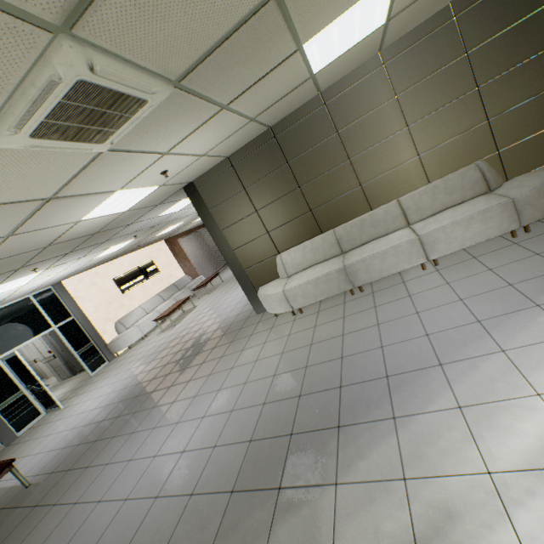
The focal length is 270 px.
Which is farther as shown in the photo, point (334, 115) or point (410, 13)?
point (334, 115)

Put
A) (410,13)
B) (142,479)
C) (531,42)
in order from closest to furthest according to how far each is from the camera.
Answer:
(142,479)
(410,13)
(531,42)

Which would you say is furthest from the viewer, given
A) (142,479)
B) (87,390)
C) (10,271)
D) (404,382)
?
(87,390)

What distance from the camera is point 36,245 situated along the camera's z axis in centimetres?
438

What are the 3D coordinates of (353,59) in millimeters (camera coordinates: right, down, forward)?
(1158, -3038, 3881)

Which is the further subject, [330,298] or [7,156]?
[330,298]

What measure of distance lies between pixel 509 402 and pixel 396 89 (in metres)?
4.50

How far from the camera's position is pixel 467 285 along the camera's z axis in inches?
136

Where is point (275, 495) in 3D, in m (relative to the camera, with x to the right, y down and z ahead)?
(0.03, 1.82, 2.21)

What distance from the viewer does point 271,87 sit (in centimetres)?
336

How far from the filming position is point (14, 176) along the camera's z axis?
232 centimetres

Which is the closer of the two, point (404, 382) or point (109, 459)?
point (404, 382)

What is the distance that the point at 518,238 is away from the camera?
3.84 m

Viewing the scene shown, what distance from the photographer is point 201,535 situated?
222 cm

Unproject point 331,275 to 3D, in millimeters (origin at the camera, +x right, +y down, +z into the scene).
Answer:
(1049, 67, 4762)

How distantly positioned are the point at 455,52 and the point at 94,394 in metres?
10.3

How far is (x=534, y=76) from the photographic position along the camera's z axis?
12.6 feet

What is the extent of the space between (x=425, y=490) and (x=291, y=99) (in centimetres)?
473

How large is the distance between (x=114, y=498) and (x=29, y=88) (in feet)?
13.2

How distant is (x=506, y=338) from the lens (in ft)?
8.08

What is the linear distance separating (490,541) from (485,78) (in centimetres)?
534

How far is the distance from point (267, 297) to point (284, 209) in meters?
1.78

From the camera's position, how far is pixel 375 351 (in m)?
3.19
